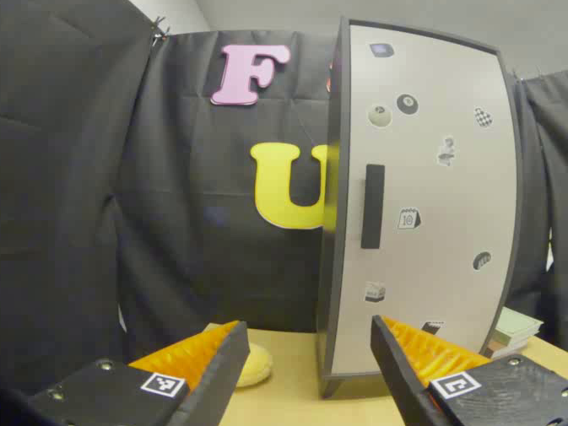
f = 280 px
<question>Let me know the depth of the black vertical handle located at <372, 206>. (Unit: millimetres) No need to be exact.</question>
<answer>about 381 millimeters</answer>
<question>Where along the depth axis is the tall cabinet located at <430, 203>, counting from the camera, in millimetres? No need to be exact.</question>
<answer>about 386 millimeters</answer>
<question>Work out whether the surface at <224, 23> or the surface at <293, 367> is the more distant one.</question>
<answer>the surface at <224, 23></answer>
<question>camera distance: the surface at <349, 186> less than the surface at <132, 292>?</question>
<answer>yes</answer>
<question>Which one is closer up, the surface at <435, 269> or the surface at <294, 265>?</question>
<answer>the surface at <435, 269></answer>
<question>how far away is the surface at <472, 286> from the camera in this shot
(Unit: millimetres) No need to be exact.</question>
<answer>about 395 millimeters</answer>
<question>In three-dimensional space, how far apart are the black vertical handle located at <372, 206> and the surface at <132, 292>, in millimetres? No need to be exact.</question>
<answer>about 948 millimeters</answer>
